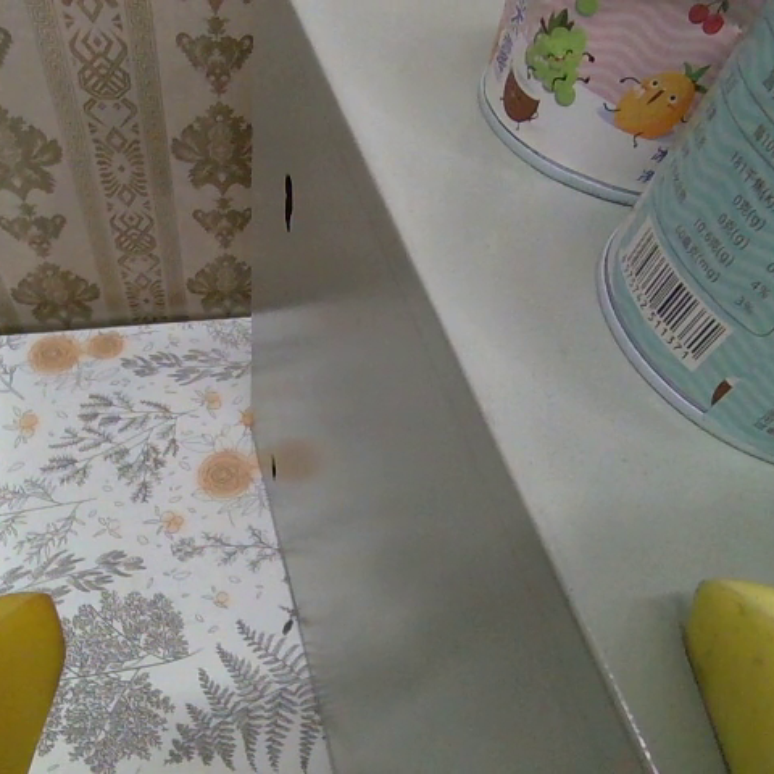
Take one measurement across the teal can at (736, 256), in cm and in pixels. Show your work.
Actual size ≈ 6.8 cm
Edge pixels: (736, 50), (736, 445)
Size in the image = 445 - 50 = 395 px
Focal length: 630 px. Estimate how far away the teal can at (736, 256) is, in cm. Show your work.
Distance from the camera = focal length × actual size / size in the image = 630 × 6.8 / 395 = 10.8 cm
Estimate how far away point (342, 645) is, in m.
0.281
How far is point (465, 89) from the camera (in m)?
0.174
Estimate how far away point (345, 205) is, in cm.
17.0
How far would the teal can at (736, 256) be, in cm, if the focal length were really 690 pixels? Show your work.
Distance from the camera = focal length × actual size / size in the image = 690 × 6.8 / 395 = 11.9 cm
